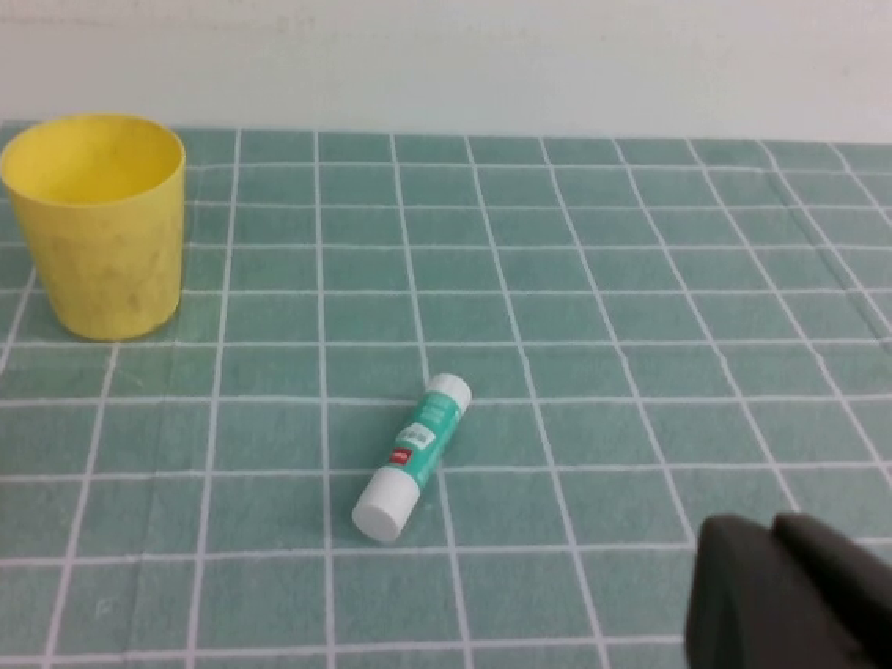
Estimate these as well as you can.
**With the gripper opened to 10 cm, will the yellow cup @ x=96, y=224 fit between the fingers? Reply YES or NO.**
YES

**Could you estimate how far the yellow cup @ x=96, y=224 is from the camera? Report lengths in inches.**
The yellow cup @ x=96, y=224 lies at roughly 16.3 in from the camera.

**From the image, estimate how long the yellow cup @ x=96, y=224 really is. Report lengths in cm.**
The estimated length of the yellow cup @ x=96, y=224 is 10.8 cm.

